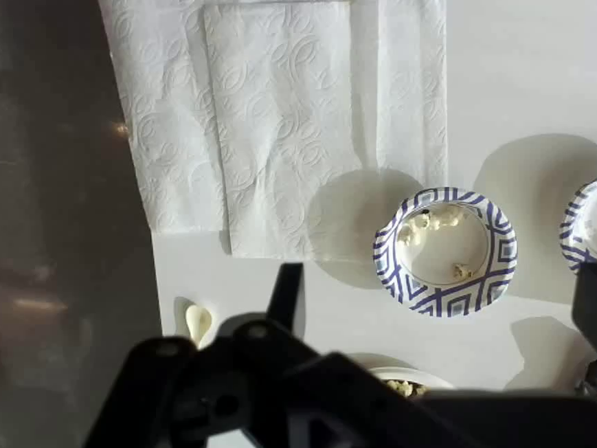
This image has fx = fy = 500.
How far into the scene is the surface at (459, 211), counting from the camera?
roughly 0.518 m
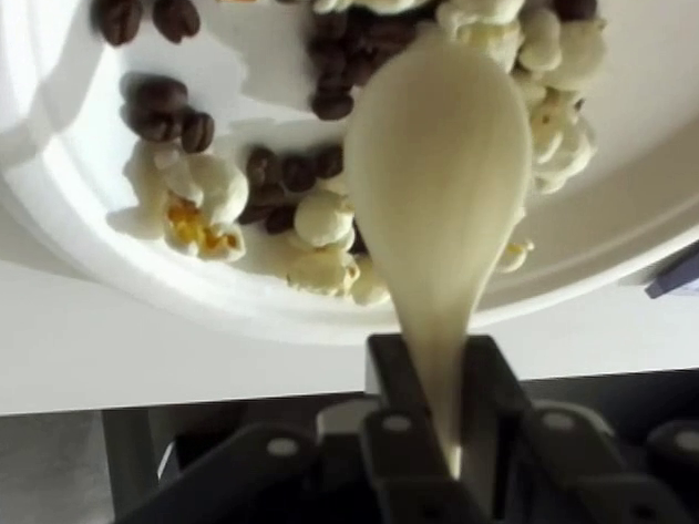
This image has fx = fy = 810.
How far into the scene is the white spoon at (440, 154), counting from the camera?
roughly 0.154 m
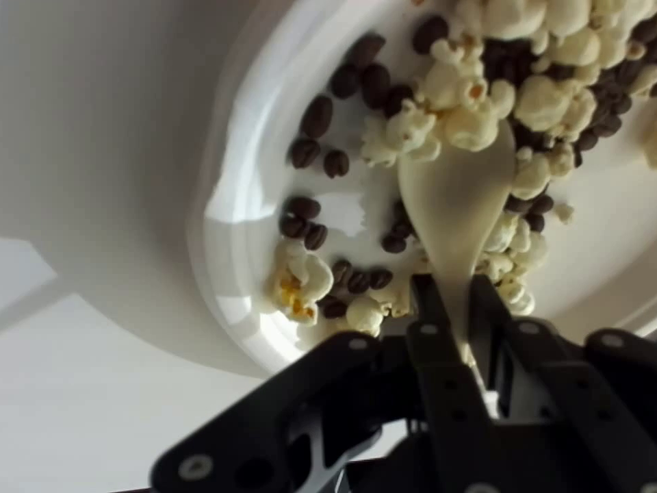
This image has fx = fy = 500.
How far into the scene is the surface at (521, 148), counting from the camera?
roughly 0.149 m
